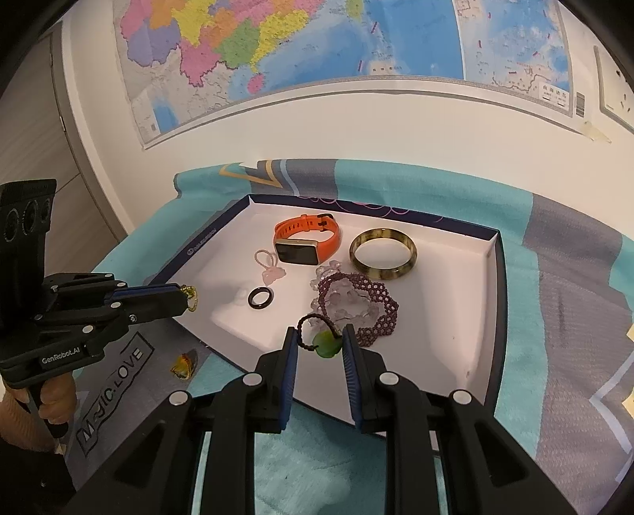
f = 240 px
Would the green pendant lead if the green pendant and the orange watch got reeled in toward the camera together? Yes
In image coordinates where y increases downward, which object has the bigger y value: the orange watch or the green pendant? The green pendant
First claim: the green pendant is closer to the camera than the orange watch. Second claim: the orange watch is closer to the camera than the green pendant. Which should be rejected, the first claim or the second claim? The second claim
